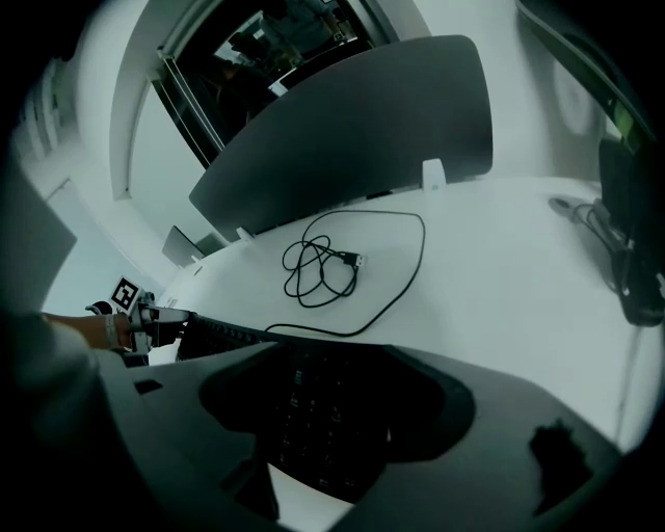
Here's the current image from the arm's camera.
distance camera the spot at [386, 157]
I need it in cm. 23.5
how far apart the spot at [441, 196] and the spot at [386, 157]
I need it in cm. 12.0
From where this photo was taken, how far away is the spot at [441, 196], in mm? 232
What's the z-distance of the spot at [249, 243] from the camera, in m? 0.483
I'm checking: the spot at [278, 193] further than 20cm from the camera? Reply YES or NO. YES.
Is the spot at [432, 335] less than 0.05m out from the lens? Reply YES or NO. NO.
